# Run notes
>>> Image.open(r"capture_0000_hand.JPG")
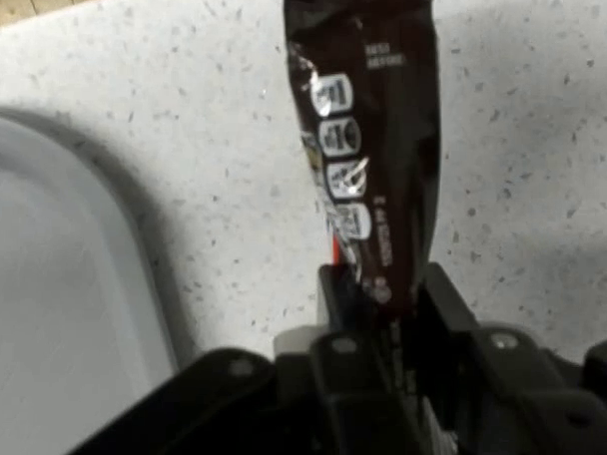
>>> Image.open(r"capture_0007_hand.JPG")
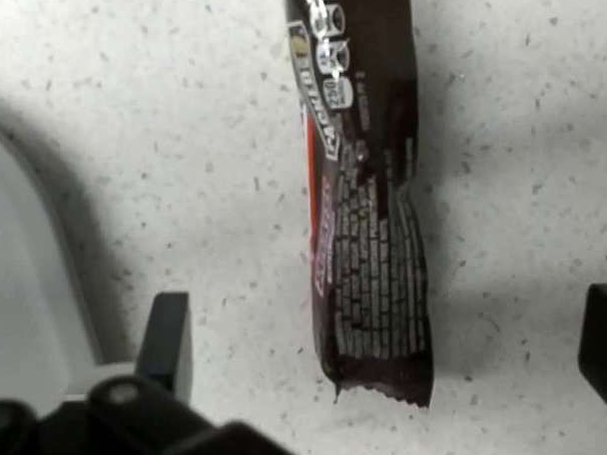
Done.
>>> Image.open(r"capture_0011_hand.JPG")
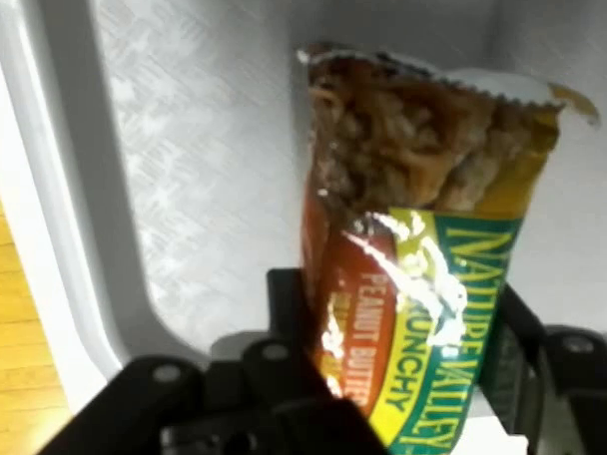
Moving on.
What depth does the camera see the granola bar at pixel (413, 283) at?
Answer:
14.2 cm
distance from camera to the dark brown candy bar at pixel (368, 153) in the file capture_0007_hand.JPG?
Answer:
17.8 cm
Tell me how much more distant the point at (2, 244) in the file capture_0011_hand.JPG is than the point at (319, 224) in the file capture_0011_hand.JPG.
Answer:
109.9 cm
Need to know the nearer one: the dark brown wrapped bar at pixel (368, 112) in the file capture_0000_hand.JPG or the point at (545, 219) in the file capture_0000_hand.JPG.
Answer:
the dark brown wrapped bar at pixel (368, 112) in the file capture_0000_hand.JPG
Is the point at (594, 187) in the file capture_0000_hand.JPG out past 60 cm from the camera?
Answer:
no
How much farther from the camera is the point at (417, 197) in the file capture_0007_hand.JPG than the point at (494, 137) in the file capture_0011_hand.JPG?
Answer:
8.0 cm
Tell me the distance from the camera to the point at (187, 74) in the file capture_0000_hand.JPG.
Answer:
22.4 cm
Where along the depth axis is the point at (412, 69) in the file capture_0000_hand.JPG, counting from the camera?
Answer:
13.4 cm
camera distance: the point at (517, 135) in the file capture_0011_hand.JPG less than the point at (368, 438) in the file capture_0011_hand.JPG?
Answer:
no
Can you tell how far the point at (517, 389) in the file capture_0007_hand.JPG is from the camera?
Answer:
22.9 cm
